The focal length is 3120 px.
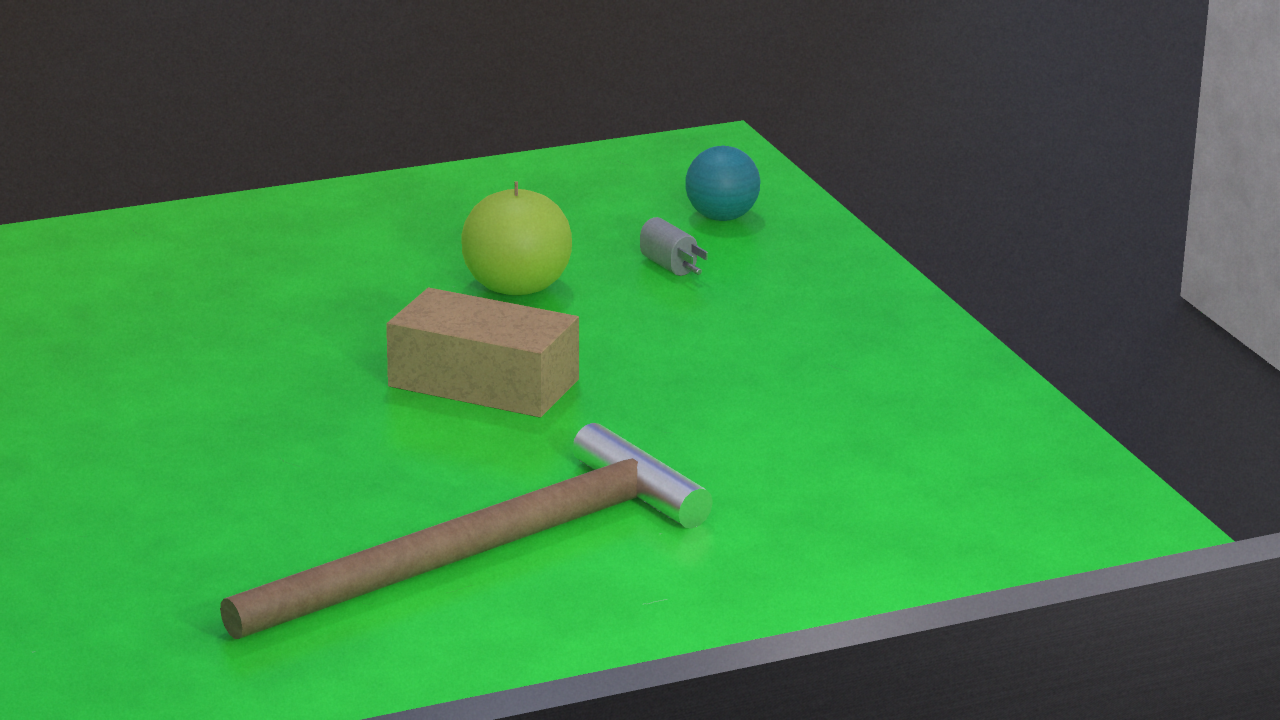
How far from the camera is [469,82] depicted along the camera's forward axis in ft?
14.719

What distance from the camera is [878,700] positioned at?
1383 mm

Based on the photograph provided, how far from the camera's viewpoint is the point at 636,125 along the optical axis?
434.5 centimetres

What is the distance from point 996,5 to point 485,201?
2710 millimetres

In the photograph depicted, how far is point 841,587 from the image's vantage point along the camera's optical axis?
73.61 inches

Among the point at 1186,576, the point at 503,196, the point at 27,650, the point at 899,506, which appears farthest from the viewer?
the point at 503,196

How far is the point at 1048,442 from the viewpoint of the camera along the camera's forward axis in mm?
2042

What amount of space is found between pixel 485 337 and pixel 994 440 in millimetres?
341

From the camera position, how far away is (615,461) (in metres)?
1.967

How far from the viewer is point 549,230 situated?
7.225 ft

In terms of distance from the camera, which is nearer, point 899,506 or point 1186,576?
point 1186,576

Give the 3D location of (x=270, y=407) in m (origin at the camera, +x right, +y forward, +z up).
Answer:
(-0.245, 2.074, -0.032)

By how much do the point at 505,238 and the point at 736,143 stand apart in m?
0.365

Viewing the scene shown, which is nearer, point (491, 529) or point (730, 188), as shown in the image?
point (491, 529)

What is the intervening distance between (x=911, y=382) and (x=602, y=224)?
338mm

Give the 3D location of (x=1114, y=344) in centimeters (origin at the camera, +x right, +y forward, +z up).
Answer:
(56.7, 373.0, 1.9)

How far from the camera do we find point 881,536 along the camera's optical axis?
1927 mm
